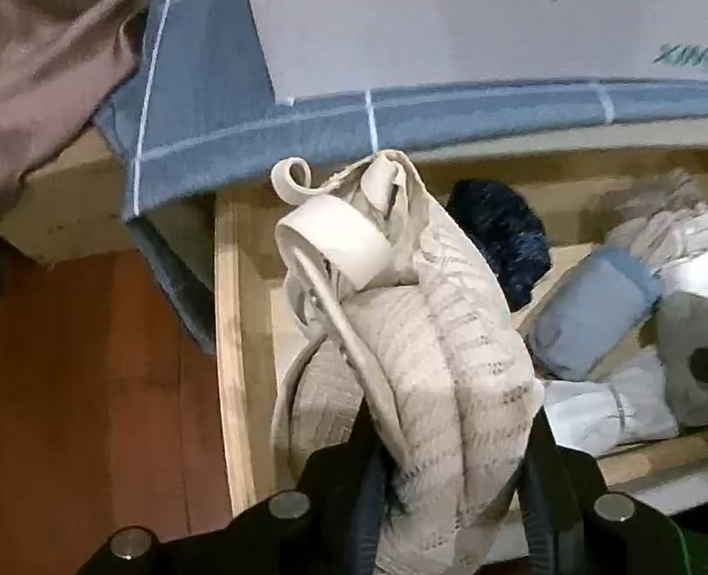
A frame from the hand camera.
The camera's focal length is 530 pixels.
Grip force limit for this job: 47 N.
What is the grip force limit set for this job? 47 N
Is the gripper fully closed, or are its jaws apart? The gripper is partly open, with its jaws apart around a cream-colored fabric item.
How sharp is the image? The image is a little soft and grainy, with fine details smoothed over.
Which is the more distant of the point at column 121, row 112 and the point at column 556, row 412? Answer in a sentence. The point at column 121, row 112 is more distant.
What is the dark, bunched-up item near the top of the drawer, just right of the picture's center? It is a dark navy piece of fabric, bundled up like a rolled sock.
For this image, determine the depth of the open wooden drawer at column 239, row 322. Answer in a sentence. Its depth is about 31.0 cm.
